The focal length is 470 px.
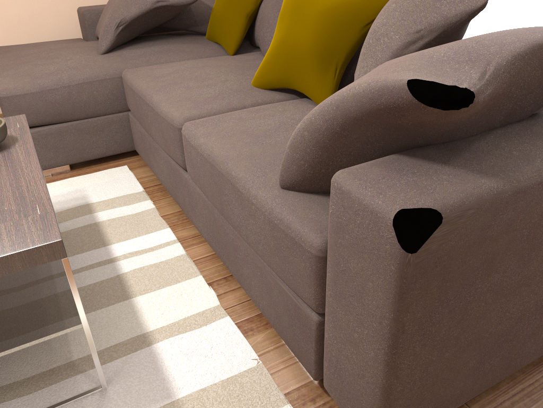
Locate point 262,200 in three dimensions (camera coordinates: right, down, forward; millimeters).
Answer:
(-27, -12, 1365)

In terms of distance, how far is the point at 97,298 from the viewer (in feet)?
5.92

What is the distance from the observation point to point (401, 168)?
101cm

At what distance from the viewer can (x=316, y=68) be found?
1909 mm

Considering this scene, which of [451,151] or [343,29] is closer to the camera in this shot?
[451,151]

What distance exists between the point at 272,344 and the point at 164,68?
1.69 meters

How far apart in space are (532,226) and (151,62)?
2.34 metres

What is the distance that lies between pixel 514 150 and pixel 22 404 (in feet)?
4.99

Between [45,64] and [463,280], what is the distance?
2.63 metres

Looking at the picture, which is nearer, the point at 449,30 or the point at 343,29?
the point at 449,30

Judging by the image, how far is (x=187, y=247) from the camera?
2.09m

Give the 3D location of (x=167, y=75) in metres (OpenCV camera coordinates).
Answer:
(-0.54, -0.67, 2.44)

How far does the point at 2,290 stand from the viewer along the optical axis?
146 cm

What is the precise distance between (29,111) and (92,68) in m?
0.42

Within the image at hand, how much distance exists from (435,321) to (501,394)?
60cm

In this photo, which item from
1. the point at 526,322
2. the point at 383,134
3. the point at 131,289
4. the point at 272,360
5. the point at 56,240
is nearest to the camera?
the point at 383,134

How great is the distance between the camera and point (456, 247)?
3.02ft

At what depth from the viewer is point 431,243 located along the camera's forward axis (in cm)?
88

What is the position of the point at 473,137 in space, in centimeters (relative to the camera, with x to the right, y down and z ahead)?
(49, -16, 114)

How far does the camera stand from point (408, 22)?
4.70 feet

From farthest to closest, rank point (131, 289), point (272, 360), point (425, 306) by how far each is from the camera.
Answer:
1. point (131, 289)
2. point (272, 360)
3. point (425, 306)

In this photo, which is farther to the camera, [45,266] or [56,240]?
[45,266]

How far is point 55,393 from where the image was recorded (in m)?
1.44
